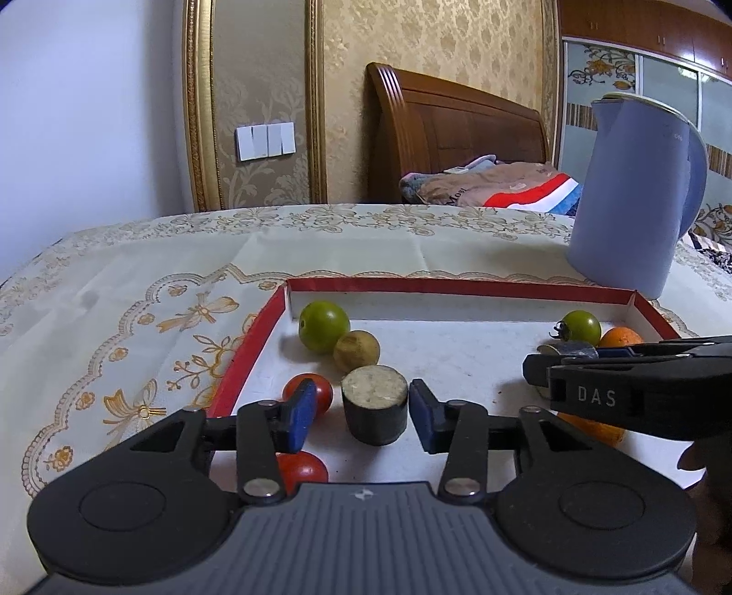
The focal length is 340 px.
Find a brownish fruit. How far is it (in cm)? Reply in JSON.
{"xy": [357, 350], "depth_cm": 19.9}
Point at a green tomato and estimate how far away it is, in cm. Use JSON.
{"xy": [324, 321], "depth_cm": 21.3}
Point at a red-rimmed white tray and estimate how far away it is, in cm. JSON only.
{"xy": [463, 338], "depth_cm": 24.2}
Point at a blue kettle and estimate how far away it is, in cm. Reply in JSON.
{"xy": [608, 246], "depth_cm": 31.1}
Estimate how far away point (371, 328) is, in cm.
25.2
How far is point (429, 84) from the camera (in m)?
1.121
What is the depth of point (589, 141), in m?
2.550
